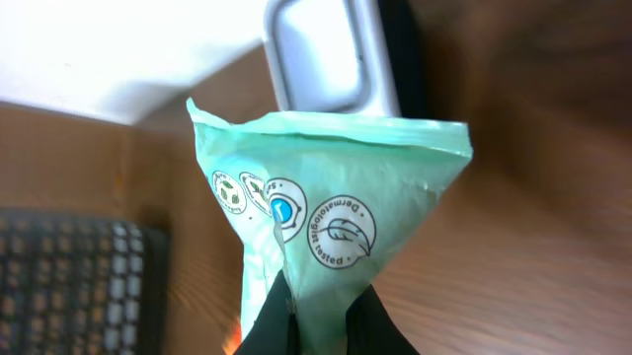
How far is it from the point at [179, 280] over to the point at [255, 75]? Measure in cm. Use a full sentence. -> The distance from the point at [179, 280] to the point at [255, 75] is 33.3 cm.
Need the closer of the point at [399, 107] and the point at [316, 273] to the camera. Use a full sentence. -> For the point at [399, 107] versus the point at [316, 273], closer to the camera is the point at [316, 273].
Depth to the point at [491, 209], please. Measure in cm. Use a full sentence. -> The point at [491, 209] appears at a camera distance of 18.1 cm.
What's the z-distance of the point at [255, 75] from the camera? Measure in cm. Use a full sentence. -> The range from the camera to the point at [255, 75] is 38.0 cm.
